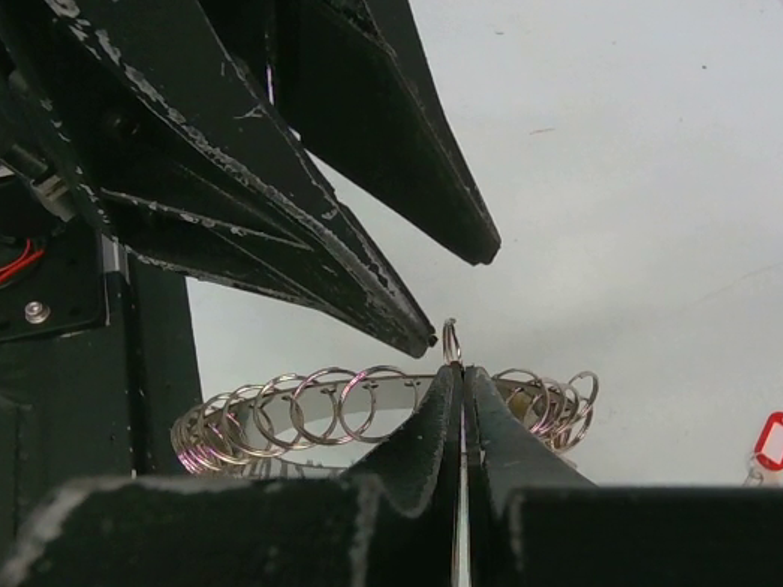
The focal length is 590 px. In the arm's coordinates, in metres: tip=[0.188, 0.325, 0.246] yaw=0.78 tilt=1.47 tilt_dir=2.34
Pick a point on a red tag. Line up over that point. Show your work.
Red tag: pixel (782, 432)
Spot straight below the gripper: (412, 556)
Offset right in the image ≈ 0.254 m
Offset up in the image ≈ 0.088 m
Image right, in the arm's axes = (cos(yaw), sin(yaw)) = (cos(0.78), sin(0.78)) = (0.711, 0.703)
Image up, in the arm's axes = (-sin(yaw), cos(yaw)) = (-0.703, 0.711)
Move = offset right · image right + offset up · image up = 0.254 · (0.711, 0.703) + 0.088 · (-0.703, 0.711) = (0.119, 0.241) m
New position = tip + move = (0.188, 0.325) + (0.119, 0.241) = (0.307, 0.566) m
Length of the move = √(0.119² + 0.241²) = 0.269 m
Lined up before moving (within 0.02 m)? 0.269 ≥ 0.02, so no
